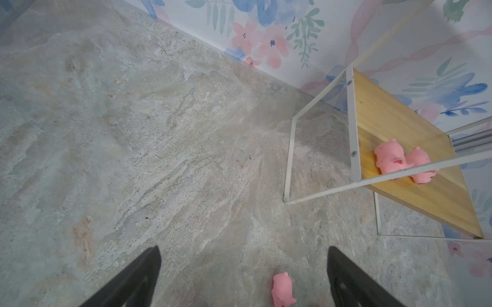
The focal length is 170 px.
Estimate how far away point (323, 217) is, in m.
0.38
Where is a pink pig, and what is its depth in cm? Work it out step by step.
Position in the image: (282, 282)
Opposite edges: (271, 292), (292, 288)
Size in the image = √((292 − 271)² + (292 − 288)²) = 21 px
Physical size ≈ 3.7 cm
Depth = focal length × physical size ÷ size in the image = 170 × 3.7 ÷ 21 = 30.0 cm
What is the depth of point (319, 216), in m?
0.37
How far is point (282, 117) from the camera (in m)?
0.42
